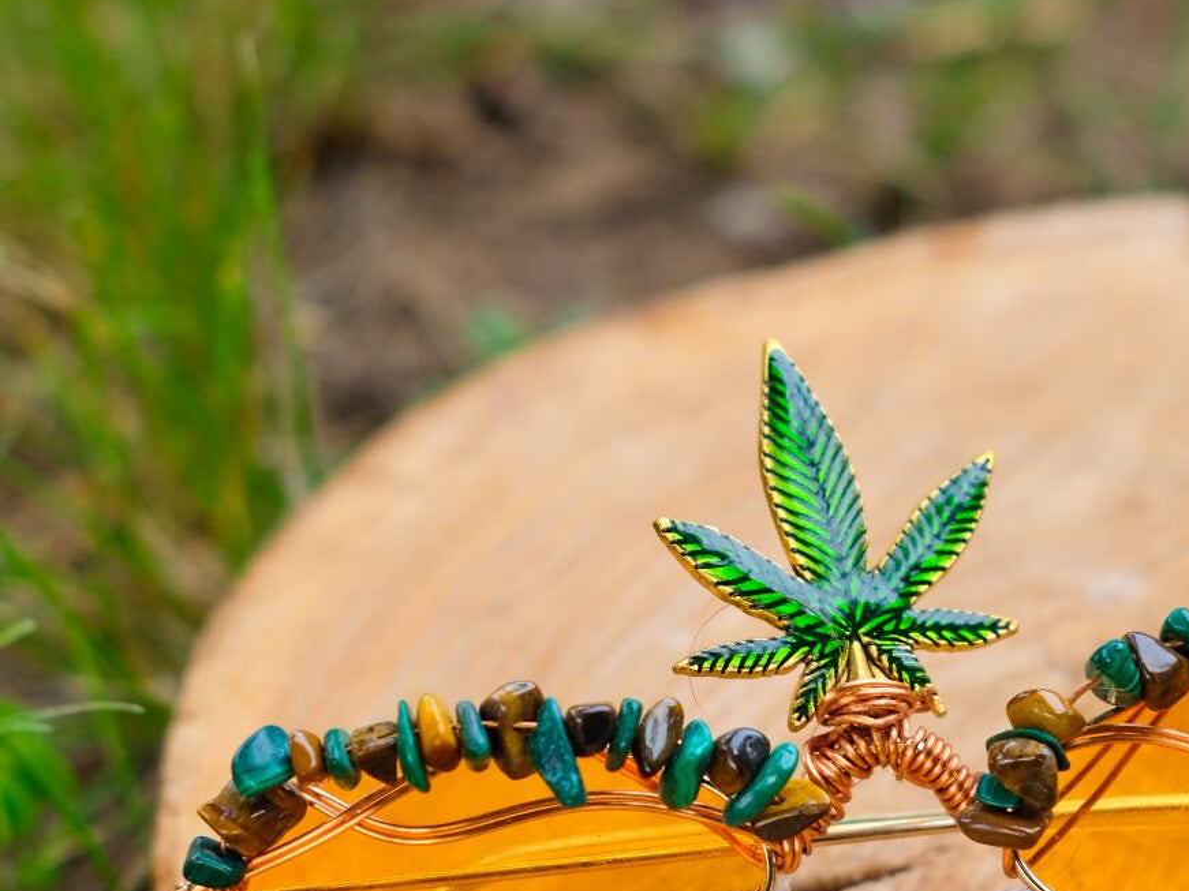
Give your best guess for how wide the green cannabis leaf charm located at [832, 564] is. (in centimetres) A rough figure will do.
4 cm
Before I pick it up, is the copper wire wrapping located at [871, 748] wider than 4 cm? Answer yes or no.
No
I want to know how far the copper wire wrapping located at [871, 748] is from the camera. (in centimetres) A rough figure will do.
26 cm
